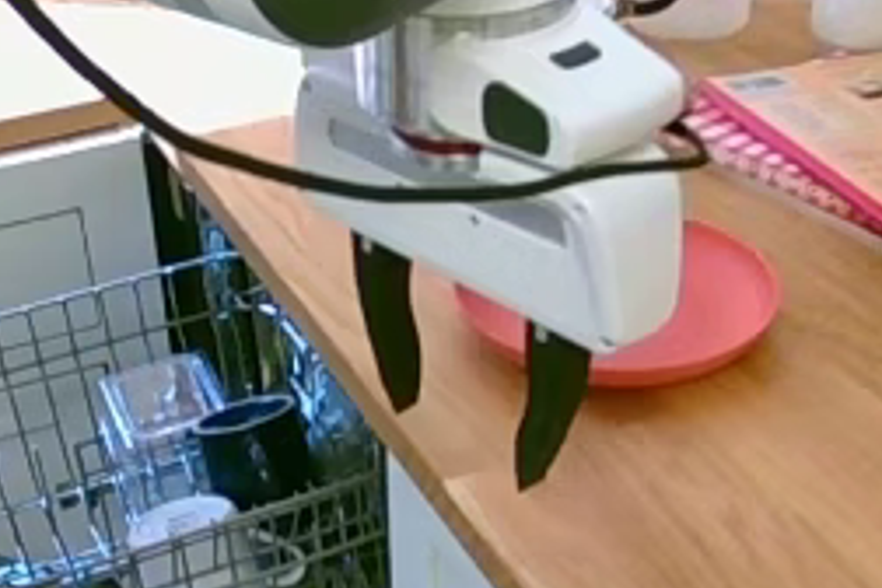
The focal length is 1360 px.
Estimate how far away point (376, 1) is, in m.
0.423
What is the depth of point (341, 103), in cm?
59.4
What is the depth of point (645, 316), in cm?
51.8
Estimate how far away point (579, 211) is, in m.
0.494
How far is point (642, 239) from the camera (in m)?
0.501
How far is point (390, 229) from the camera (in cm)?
60.2
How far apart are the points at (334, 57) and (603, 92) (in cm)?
15.8
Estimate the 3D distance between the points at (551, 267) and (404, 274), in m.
0.116
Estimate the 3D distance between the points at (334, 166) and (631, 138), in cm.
16.6
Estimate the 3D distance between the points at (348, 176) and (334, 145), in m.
0.015
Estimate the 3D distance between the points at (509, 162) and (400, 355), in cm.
16.3
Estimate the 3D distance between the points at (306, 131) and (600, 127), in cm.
18.1
